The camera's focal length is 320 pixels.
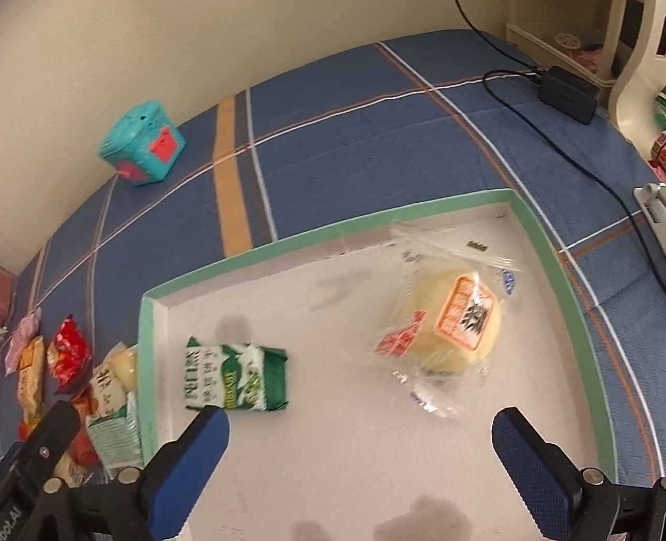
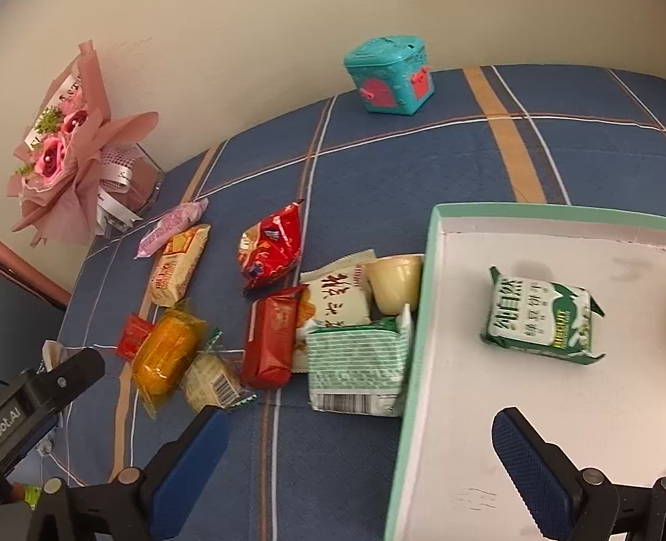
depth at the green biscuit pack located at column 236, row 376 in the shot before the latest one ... 17cm
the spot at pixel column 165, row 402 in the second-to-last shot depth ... 21cm
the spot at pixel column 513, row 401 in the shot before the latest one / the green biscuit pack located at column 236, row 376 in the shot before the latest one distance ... 17cm
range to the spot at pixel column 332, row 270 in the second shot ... 24cm
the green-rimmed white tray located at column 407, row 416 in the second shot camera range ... 15cm
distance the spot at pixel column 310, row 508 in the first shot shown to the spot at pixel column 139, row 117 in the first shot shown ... 41cm
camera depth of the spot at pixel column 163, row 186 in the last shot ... 54cm
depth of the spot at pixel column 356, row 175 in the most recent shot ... 30cm
